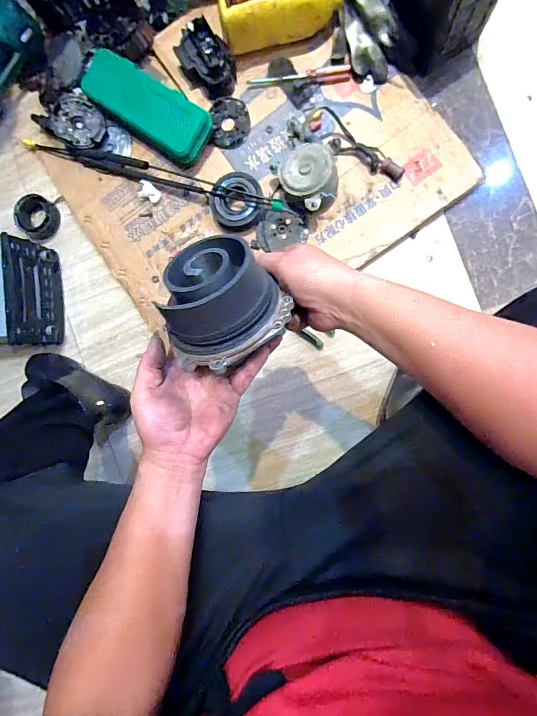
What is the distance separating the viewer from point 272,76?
0.737 m

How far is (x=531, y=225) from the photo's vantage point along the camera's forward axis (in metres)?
0.684

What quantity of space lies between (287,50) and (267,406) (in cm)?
70.8

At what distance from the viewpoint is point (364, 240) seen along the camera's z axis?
717 mm

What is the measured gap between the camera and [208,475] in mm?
747

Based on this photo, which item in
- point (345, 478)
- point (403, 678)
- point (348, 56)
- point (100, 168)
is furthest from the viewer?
point (100, 168)

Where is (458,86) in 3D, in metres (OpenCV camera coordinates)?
(0.359, -0.514, 0.695)

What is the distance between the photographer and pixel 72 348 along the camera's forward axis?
32.37 inches

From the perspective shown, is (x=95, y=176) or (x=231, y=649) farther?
(x=95, y=176)

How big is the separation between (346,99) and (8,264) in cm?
73.9

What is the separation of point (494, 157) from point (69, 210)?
895 mm

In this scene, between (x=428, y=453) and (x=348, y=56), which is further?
(x=348, y=56)

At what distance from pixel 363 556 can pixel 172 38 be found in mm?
977

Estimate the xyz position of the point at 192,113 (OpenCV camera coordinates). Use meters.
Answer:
(-0.146, -0.467, 0.702)

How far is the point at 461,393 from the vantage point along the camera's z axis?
27.8 cm

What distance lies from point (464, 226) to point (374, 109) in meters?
0.288

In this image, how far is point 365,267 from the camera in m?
0.712

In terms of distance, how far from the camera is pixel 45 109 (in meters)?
0.832

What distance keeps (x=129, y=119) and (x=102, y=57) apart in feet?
0.409

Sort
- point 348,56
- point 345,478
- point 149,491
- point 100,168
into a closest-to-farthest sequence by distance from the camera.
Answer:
point 149,491 < point 345,478 < point 348,56 < point 100,168

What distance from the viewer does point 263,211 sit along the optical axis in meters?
0.728

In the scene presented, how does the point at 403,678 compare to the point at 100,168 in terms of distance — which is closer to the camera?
the point at 403,678

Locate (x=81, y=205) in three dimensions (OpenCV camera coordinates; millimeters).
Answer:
(-421, -343, 828)
